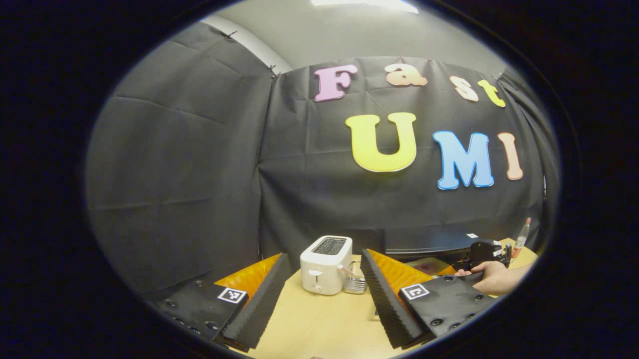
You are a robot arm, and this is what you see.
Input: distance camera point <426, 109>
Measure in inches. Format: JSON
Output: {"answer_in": 24.4}
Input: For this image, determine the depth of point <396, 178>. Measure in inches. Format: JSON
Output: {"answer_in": 25.8}
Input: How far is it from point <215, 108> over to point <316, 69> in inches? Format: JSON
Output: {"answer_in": 32.6}
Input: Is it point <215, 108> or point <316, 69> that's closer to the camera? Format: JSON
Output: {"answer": "point <215, 108>"}
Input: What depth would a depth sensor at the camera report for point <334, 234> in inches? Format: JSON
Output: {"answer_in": 29.0}
